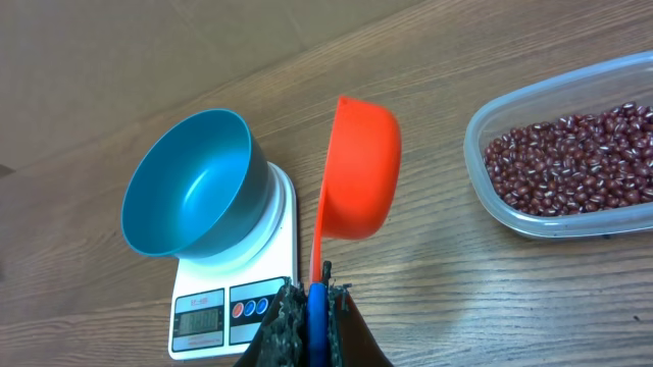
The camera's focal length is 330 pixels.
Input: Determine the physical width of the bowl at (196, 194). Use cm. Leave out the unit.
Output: 16.5
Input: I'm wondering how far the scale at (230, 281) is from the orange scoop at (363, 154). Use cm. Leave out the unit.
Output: 27.3
